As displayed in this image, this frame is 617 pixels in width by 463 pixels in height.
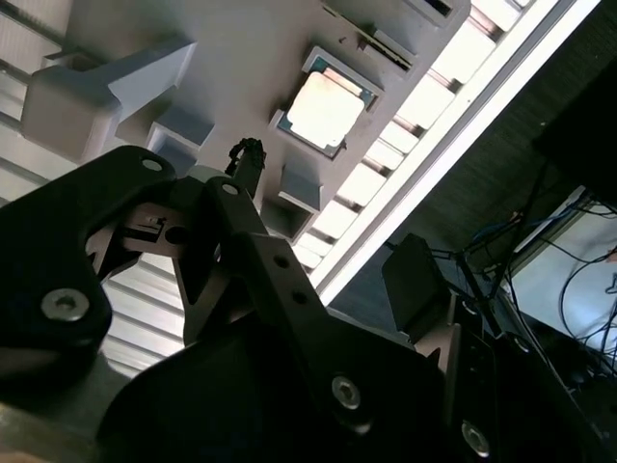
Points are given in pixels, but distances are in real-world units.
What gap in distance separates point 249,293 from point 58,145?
0.367 ft

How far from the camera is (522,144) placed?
1158mm

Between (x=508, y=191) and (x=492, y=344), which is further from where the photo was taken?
(x=508, y=191)

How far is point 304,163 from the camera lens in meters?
0.298

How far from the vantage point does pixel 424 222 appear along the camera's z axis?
1.317 metres

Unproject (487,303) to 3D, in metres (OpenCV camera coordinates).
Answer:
(0.481, 0.200, 1.015)

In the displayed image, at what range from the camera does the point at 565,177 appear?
1191 mm

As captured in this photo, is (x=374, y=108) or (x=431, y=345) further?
(x=374, y=108)

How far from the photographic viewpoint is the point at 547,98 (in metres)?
1.078

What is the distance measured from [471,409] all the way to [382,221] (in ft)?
0.868

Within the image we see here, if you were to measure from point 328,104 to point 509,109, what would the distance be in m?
1.051

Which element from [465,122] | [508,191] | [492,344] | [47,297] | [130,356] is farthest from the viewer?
[508,191]

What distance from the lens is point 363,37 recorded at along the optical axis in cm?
24.7

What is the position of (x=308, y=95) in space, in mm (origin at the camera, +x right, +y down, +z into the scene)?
(1, -88, 255)

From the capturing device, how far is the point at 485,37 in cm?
25.3

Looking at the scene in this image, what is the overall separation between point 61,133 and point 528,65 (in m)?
0.284

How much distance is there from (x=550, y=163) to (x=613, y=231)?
0.913ft

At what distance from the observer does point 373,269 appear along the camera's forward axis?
1444 millimetres

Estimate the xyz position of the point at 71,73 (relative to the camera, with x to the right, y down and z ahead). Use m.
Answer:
(-0.088, -0.058, 0.142)

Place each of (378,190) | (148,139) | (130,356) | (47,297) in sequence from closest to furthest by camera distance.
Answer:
(47,297) → (148,139) → (378,190) → (130,356)

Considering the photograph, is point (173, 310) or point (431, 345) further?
point (173, 310)

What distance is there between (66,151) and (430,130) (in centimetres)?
23.9

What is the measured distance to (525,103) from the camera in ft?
3.569
